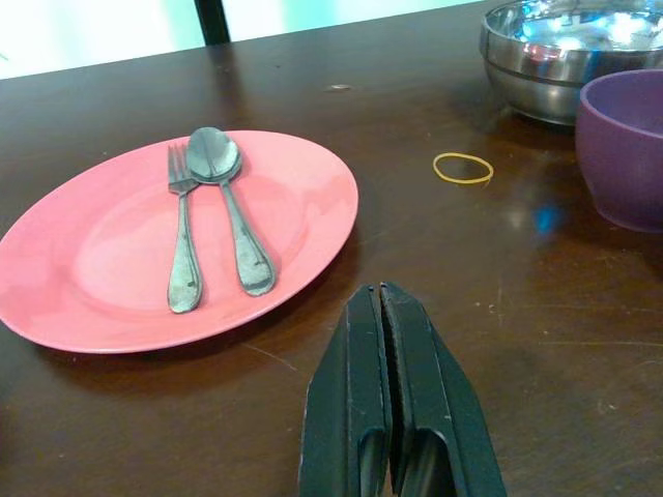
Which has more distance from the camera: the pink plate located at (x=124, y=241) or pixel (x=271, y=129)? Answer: pixel (x=271, y=129)
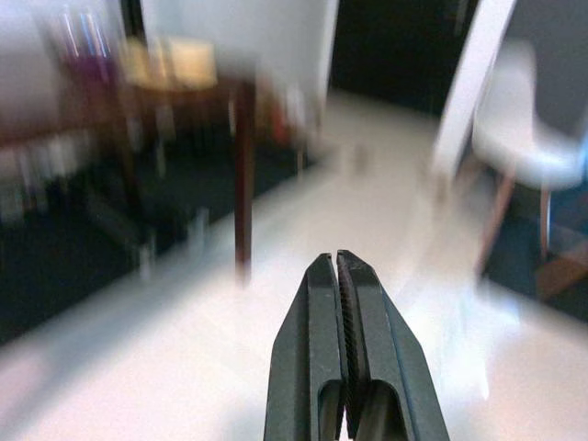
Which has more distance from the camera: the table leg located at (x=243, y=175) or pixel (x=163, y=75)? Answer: the table leg located at (x=243, y=175)
